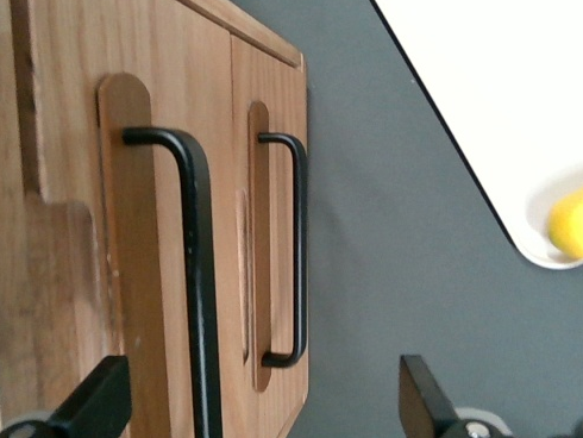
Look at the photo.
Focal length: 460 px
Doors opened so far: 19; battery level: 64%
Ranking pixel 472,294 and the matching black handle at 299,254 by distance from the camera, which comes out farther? pixel 472,294
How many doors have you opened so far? 19 doors
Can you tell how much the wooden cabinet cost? No, I can't tell its price from the photo.
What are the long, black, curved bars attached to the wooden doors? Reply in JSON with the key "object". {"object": "door handles"}
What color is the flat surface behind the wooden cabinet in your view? Plain grey
